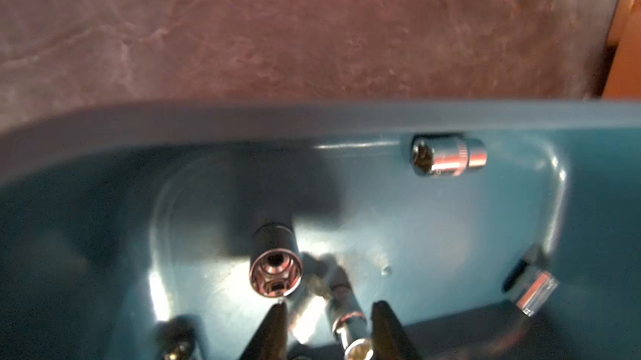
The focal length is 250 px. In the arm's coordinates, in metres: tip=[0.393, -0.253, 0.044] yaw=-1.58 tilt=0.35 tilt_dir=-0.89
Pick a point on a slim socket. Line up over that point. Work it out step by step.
Slim socket: pixel (352, 334)
Going straight down, the gripper lands at: (313, 269)
Error right in the picture ≈ 0.010 m
Error up in the picture ≈ -0.015 m
Picture right, in the arm's axes = (cos(yaw), sin(yaw)) = (cos(-1.58), sin(-1.58)) = (-0.009, -1.000)
Picture up, in the arm's axes = (-sin(yaw), cos(yaw)) = (1.000, -0.009)
Move = error right × picture right + error up × picture up = 0.010 × (-0.009, -1.000) + (-0.015) × (1.000, -0.009) = (-0.015, -0.010) m
New position = tip + move = (0.393, -0.253) + (-0.015, -0.010) = (0.378, -0.263) m
Distance to move = √((-0.015)² + (-0.010)²) = 0.018 m
Lined up before the move (within 0.02 m)? 0.018 < 0.02, so yes
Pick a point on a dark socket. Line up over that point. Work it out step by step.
Dark socket: pixel (276, 263)
Going straight down, the gripper lands at: (313, 269)
Error right in the picture ≈ -0.018 m
Error up in the picture ≈ 0.018 m
Picture right, in the arm's axes = (cos(yaw), sin(yaw)) = (cos(-1.58), sin(-1.58)) = (-0.009, -1.000)
Picture up, in the arm's axes = (-sin(yaw), cos(yaw)) = (1.000, -0.009)
Move = error right × picture right + error up × picture up = -0.018 × (-0.009, -1.000) + 0.018 × (1.000, -0.009) = (0.018, 0.018) m
New position = tip + move = (0.393, -0.253) + (0.018, 0.018) = (0.411, -0.235) m
Distance to move = √(0.018² + 0.018²) = 0.025 m
Lined up before the move (within 0.02 m)? 0.025 ≥ 0.02, so no
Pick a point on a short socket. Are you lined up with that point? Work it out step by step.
Short socket: pixel (449, 154)
Going straight down, the gripper lands at: (313, 269)
Error right in the picture ≈ 0.057 m
Error up in the picture ≈ 0.052 m
Picture right, in the arm's axes = (cos(yaw), sin(yaw)) = (cos(-1.58), sin(-1.58)) = (-0.009, -1.000)
Picture up, in the arm's axes = (-sin(yaw), cos(yaw)) = (1.000, -0.009)
Move = error right × picture right + error up × picture up = 0.057 × (-0.009, -1.000) + 0.052 × (1.000, -0.009) = (0.051, -0.057) m
New position = tip + move = (0.393, -0.253) + (0.051, -0.057) = (0.444, -0.310) m
Distance to move = √(0.051² + (-0.057)²) = 0.076 m
Lined up (within 0.02 m)? 0.076 ≥ 0.02, so no
